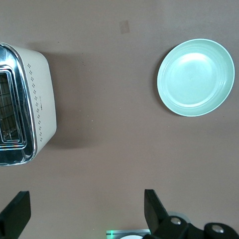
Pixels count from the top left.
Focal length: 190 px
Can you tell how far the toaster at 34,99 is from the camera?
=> The toaster at 34,99 sits about 402 millimetres away.
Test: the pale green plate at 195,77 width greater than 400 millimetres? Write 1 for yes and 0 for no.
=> 0
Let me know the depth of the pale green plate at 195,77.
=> Somewhere near 519 millimetres.
